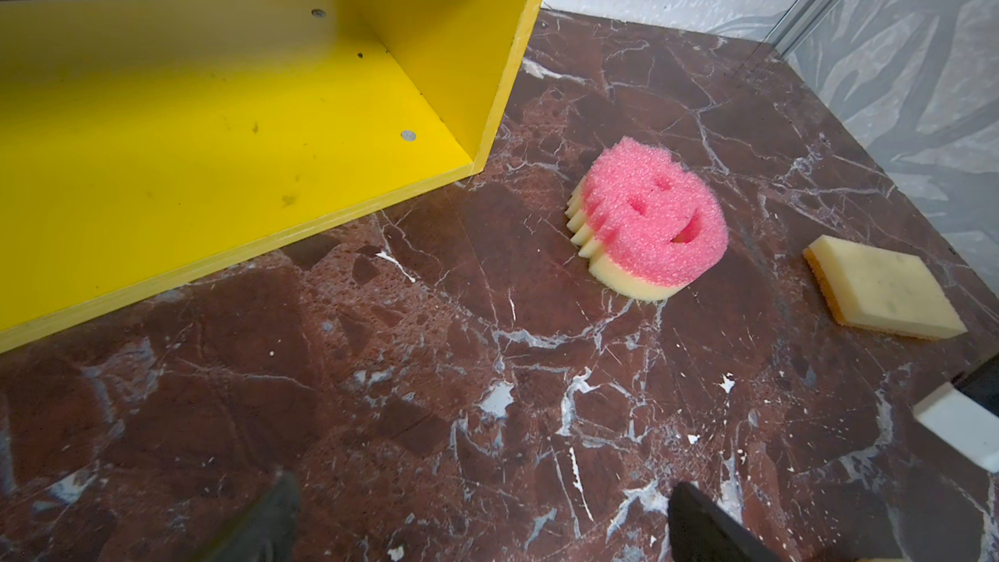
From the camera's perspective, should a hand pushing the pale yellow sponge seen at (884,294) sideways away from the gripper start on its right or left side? left
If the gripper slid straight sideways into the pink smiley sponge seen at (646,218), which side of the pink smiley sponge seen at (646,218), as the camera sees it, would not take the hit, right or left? right
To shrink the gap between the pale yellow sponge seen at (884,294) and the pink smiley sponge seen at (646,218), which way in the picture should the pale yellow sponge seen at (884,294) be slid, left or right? left
